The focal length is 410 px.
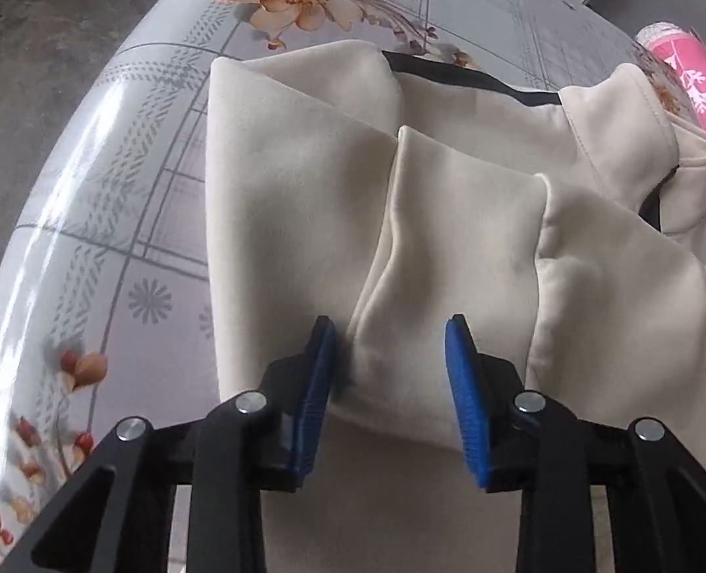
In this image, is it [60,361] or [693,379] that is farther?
[693,379]

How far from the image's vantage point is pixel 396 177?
5.53 inches

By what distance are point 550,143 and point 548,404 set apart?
174 mm

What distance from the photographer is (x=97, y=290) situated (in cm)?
11.5

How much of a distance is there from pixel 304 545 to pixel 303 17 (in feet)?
0.746

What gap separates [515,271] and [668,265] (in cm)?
12.5

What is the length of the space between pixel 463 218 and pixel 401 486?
9.8 centimetres

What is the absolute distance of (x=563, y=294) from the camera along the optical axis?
14.3 cm

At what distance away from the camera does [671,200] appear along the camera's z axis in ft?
0.712

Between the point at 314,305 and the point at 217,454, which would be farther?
the point at 314,305

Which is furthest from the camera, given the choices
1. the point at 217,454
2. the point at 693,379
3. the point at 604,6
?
the point at 604,6

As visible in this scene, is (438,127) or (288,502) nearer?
(288,502)

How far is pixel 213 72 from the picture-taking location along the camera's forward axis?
127 millimetres

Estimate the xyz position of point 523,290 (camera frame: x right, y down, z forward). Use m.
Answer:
(0.063, 0.003, 0.142)

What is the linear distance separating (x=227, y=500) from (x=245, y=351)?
54mm

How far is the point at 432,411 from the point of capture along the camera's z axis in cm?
12.2

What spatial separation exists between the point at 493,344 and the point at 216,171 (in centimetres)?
10.9

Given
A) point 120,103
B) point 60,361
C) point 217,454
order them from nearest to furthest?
point 217,454, point 60,361, point 120,103

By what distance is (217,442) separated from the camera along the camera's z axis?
0.072 m

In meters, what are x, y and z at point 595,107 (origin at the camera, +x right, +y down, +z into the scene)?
(0.140, -0.101, 0.187)

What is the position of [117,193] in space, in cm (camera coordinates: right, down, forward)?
(-8.5, -3.0, 12.4)

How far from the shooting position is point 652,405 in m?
0.163

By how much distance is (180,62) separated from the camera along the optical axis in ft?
0.473
